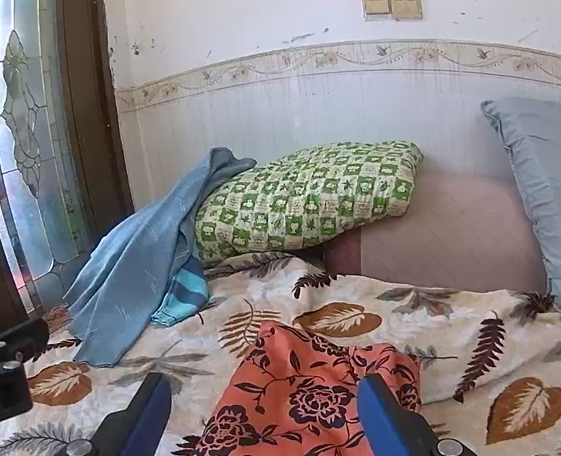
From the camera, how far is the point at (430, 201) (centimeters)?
About 77.1 cm.

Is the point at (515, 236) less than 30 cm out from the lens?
No

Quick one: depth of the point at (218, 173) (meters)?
It's roughly 0.911 m from the lens.

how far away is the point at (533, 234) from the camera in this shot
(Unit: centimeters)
It's roughly 64.1 cm from the lens.

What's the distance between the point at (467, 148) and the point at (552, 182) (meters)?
About 0.364 m, straight-line.

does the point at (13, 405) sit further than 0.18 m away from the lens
No

